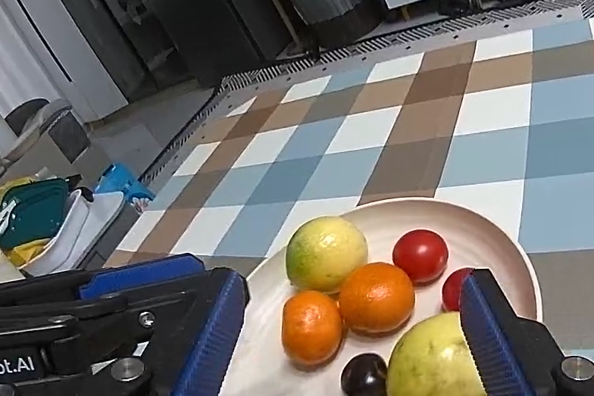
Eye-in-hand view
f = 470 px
**Question:** Would the orange seen at <377, 294> go between two walls 6 cm apart?
**Answer:** yes

**Question:** What's the depth to the pale yellow-green fruit seen at <432, 373>, in cm? A rough figure will do.
**Answer:** around 17 cm

**Question:** How far does the camera sit from the orange seen at <377, 294>, in cm? A rough figure will do.
**Answer:** around 24 cm

